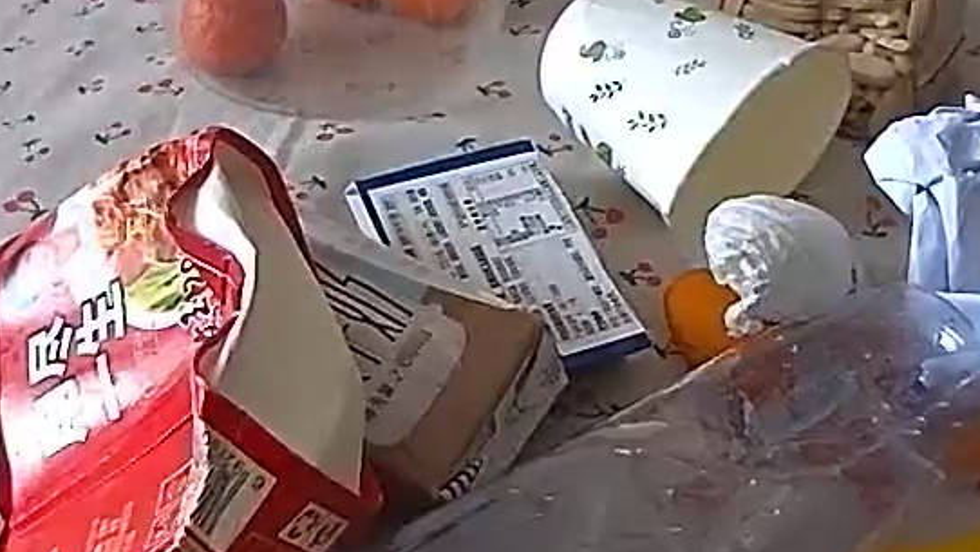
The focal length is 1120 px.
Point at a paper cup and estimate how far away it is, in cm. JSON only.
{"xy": [706, 109], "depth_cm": 32.5}
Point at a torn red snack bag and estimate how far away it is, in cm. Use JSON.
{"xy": [163, 379], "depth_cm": 18.8}
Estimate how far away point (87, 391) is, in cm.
20.0
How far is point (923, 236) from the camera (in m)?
0.276
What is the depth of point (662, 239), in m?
0.350
